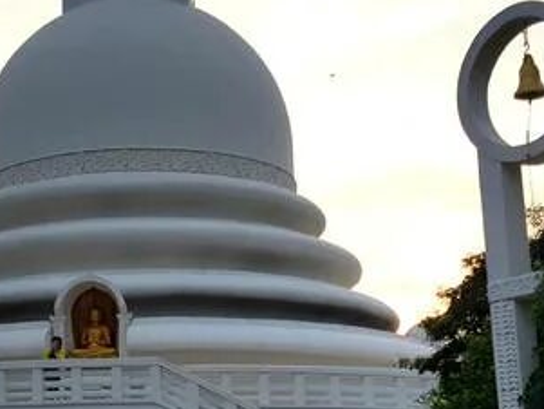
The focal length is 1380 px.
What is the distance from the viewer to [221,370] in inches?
895

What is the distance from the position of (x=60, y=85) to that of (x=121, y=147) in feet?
7.12

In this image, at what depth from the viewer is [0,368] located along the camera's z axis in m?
20.6

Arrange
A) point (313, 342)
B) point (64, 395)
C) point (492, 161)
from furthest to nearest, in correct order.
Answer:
point (313, 342), point (64, 395), point (492, 161)

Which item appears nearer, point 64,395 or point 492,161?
point 492,161

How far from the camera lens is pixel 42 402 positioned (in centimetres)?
2039

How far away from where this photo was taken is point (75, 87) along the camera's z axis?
95.6ft

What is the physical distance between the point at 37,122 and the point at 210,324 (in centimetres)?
708

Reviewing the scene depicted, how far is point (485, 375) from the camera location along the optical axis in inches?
607

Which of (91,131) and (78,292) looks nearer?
(78,292)

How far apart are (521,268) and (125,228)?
1400 centimetres

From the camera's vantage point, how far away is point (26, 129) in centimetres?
2923

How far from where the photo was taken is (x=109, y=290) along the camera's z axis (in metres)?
23.8

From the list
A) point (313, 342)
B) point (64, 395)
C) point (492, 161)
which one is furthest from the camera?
point (313, 342)

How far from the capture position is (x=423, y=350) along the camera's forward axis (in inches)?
1106

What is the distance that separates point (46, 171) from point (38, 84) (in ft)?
7.18

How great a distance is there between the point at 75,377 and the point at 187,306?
5049 millimetres

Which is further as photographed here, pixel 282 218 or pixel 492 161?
pixel 282 218

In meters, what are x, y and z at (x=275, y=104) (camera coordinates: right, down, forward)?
(0.07, -2.25, 31.17)

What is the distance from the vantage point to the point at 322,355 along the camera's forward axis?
25.3m

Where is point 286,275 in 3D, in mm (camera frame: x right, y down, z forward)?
(268, 1413, 27723)

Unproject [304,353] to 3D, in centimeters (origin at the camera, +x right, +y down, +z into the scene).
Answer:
(56, 266, 2503)

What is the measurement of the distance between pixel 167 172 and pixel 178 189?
2.59 ft
